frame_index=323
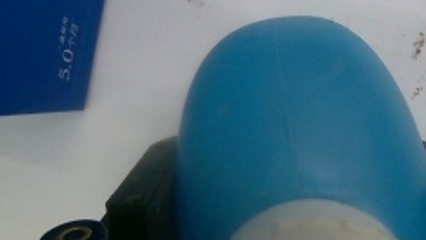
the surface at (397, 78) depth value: 211 millimeters
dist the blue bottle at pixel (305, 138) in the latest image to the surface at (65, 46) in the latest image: 171 millimeters
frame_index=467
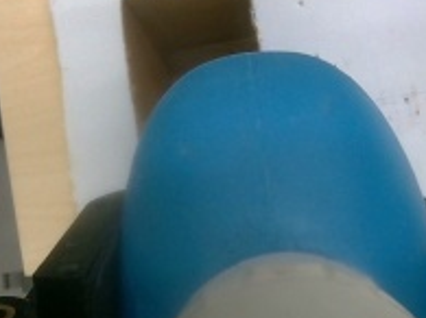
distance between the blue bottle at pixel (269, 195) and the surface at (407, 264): 26 millimeters
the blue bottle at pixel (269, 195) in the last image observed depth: 76 millimeters
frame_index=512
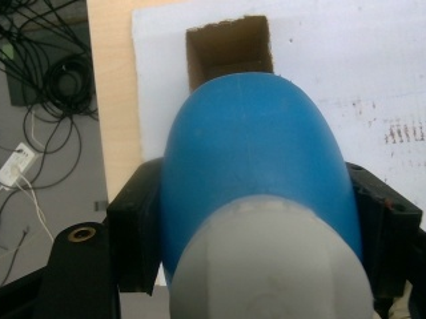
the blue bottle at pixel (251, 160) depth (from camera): 76 millimeters
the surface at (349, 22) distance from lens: 471 millimeters
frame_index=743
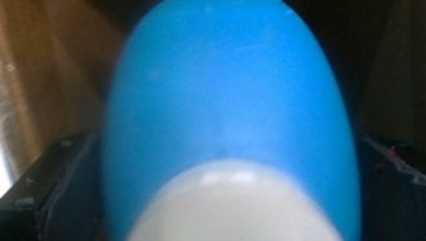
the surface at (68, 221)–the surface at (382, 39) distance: 131 millimeters
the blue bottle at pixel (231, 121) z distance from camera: 77 millimeters
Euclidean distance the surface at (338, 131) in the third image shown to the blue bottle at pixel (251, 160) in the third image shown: 454 millimeters
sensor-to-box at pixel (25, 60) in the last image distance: 115 millimeters
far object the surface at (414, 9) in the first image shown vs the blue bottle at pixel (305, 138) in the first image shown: The surface at (414, 9) in the first image shown
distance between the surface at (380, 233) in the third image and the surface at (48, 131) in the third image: 1549 millimeters
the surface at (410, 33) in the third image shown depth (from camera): 457 millimeters
